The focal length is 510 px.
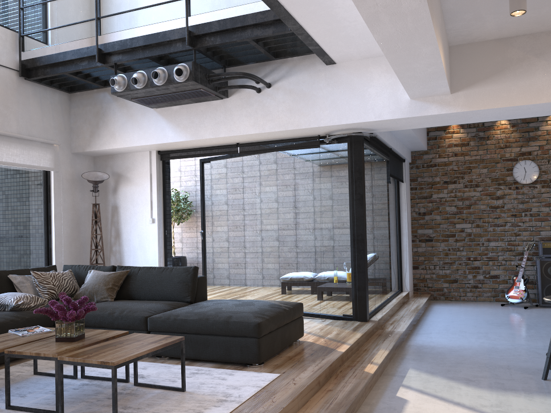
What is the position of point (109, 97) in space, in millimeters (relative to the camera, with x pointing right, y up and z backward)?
(-2018, 1319, -6167)

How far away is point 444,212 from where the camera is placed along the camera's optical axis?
8.07m

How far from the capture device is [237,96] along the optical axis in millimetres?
5499

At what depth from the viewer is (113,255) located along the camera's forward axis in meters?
6.57

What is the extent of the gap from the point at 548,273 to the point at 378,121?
13.3 ft

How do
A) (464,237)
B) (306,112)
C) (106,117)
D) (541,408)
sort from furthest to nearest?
(464,237) → (106,117) → (306,112) → (541,408)

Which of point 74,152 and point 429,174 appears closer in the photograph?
point 74,152

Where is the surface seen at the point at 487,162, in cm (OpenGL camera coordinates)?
(329, 69, -785)

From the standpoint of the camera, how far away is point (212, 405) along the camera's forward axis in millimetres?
2927

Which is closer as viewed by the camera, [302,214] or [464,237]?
[302,214]

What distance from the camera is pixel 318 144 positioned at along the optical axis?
18.4ft

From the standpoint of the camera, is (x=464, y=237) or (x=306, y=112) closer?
(x=306, y=112)

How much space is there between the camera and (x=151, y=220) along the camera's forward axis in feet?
20.7

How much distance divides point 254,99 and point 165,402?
11.1 ft

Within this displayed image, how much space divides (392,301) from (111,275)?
3.73 meters

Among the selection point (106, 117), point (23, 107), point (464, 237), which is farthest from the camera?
point (464, 237)

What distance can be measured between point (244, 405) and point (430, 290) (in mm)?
5836

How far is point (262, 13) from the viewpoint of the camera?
4.61 m

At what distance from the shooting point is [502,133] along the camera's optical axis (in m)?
7.78

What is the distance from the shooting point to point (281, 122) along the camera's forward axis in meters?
5.30

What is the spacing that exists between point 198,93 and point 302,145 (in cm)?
128

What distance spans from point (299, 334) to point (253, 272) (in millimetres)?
2054

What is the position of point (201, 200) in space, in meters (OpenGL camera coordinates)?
(-1.04, 0.08, -7.08)
